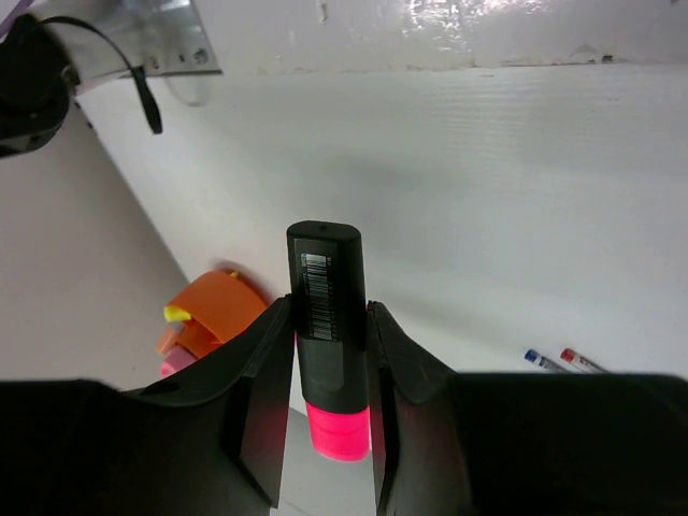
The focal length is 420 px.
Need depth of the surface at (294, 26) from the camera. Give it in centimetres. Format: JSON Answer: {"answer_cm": 28.8}
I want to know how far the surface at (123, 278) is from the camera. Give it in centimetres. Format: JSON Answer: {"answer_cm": 75.0}
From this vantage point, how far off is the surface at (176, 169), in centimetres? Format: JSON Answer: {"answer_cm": 51.3}
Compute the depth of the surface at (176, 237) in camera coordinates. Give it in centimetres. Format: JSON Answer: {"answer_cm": 64.7}
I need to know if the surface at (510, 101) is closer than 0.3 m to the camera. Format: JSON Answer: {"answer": true}
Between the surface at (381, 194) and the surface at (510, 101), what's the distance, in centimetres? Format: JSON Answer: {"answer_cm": 13.1}
